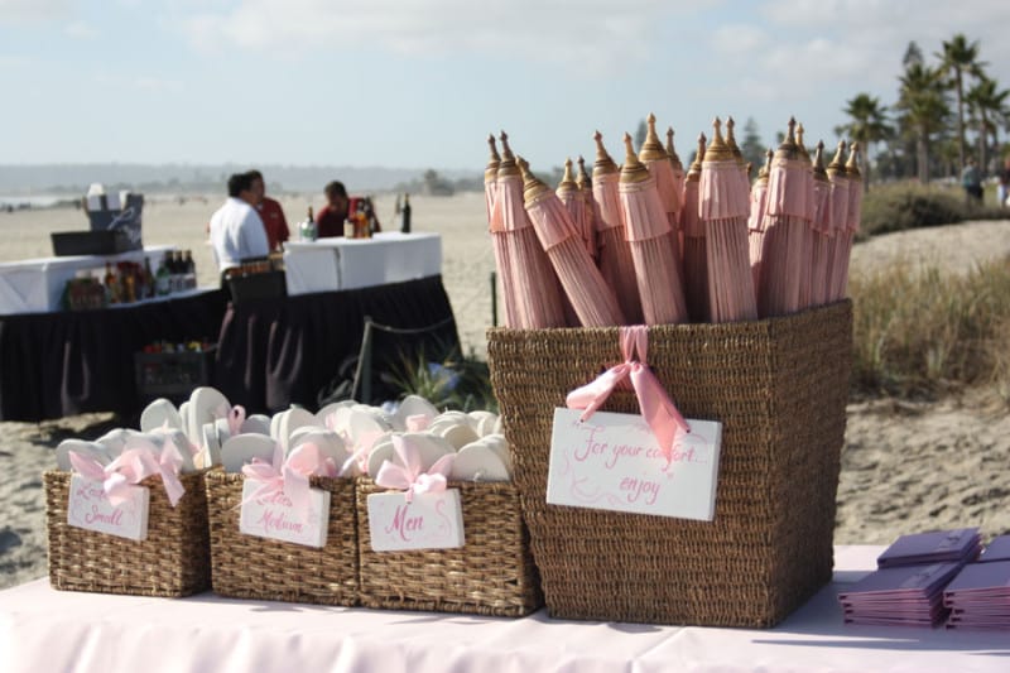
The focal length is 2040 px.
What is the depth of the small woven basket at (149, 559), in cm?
273.2
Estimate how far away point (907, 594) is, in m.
2.431
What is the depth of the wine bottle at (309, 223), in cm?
759.4
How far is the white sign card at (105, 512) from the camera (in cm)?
272.1
